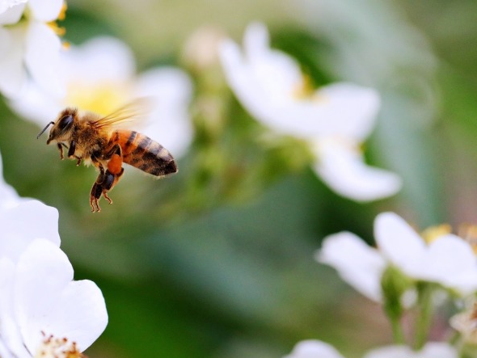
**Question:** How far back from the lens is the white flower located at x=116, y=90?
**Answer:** Looks like 17.8 cm.

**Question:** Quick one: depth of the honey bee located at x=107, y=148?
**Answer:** 12.2 cm.

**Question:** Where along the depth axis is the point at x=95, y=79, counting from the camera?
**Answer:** That's 17.7 cm.

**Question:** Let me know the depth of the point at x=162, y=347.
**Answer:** Estimated at 16.6 cm.

